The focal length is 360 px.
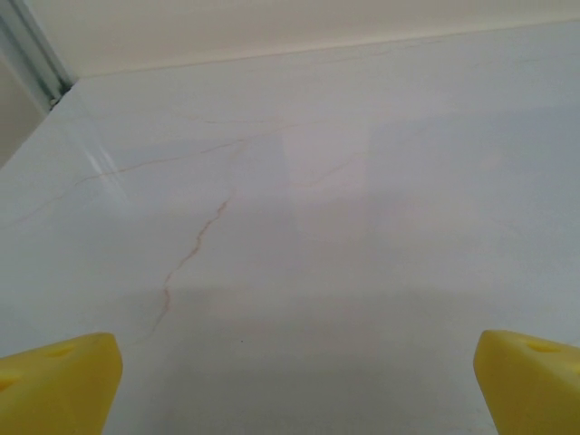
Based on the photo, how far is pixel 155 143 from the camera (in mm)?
294

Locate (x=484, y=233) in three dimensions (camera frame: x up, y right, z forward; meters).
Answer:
(-0.009, 0.105, 0.192)

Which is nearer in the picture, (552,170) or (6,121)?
(552,170)

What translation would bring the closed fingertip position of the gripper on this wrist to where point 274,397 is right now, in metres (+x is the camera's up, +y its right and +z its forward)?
(-0.041, -0.008, 0.055)

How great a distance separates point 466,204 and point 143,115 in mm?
282

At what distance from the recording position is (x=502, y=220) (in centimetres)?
19.6

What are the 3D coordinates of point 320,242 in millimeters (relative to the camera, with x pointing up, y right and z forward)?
(-14, 17, 201)

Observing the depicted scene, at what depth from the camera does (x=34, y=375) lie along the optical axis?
0.07 m

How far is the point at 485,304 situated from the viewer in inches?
6.48

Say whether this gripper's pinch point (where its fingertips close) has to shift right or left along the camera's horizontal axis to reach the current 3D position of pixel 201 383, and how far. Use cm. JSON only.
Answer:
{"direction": "left", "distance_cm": 4.1}

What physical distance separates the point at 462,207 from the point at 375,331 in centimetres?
9.4

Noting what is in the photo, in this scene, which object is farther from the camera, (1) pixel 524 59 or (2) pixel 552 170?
(1) pixel 524 59

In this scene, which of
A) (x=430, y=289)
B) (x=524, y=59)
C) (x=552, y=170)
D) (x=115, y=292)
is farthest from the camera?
(x=524, y=59)

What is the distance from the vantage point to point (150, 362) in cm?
16.6

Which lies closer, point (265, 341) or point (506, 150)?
point (265, 341)

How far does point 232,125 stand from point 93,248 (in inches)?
5.64

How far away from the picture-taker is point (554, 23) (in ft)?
1.16

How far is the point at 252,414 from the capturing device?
0.477ft

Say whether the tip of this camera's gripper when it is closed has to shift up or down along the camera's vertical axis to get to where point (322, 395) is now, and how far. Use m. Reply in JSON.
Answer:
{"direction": "down", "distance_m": 0.039}

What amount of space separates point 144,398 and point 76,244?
0.12 meters

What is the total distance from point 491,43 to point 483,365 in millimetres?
352

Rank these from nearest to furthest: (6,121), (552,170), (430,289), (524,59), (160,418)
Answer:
(160,418)
(430,289)
(552,170)
(524,59)
(6,121)

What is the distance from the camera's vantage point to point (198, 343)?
0.557 ft

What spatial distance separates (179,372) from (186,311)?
0.101 ft

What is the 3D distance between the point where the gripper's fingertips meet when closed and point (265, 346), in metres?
0.08

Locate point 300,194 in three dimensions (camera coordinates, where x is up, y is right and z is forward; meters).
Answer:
(0.014, 0.006, 0.230)

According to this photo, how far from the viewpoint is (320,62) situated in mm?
356
